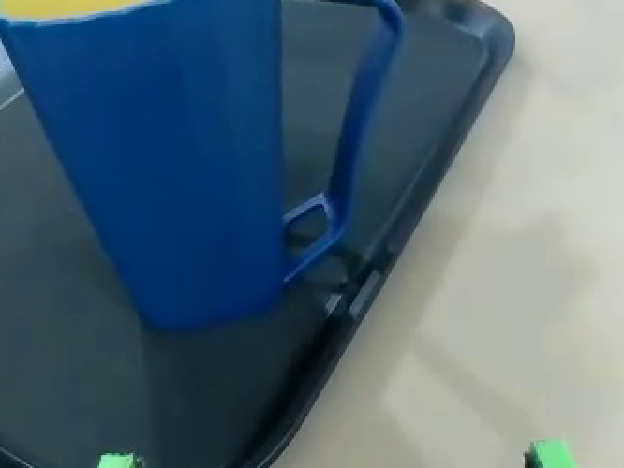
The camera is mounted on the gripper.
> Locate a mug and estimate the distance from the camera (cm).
<177, 117>, 16.1 centimeters
